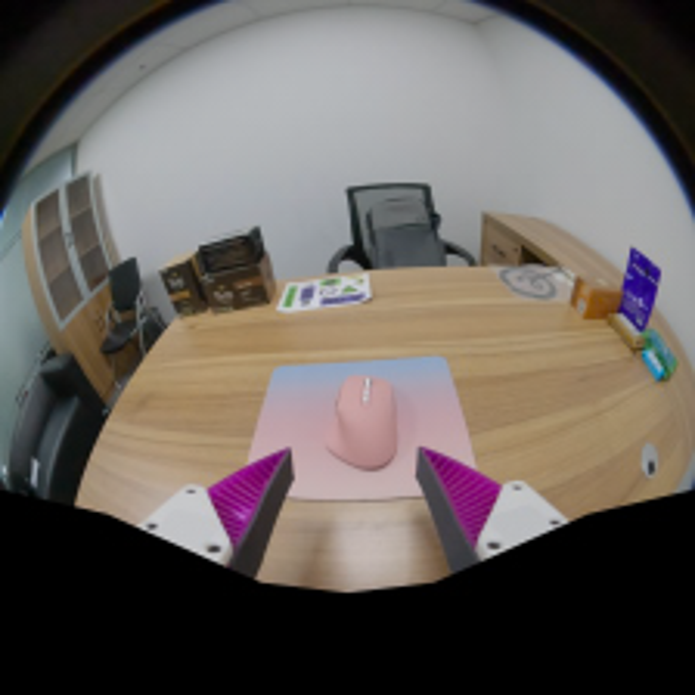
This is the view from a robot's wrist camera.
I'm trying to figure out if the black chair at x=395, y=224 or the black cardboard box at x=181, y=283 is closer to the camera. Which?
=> the black cardboard box
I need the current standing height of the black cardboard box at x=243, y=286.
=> around 8.6 cm
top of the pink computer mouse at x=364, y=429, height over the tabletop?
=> around 4.5 cm
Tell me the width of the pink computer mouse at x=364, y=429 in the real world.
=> around 6.7 cm
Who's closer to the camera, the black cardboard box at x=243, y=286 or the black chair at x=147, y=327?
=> the black cardboard box
